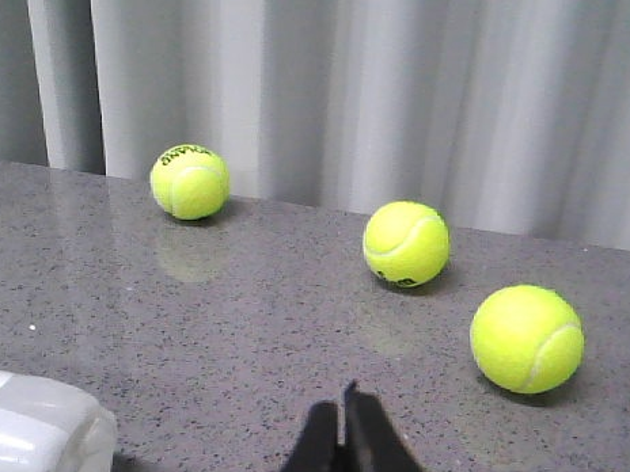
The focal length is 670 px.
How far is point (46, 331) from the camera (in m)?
0.443
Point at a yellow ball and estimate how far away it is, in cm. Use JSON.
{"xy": [526, 331], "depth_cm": 39.2}
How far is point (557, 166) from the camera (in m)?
0.622
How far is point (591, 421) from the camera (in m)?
0.405
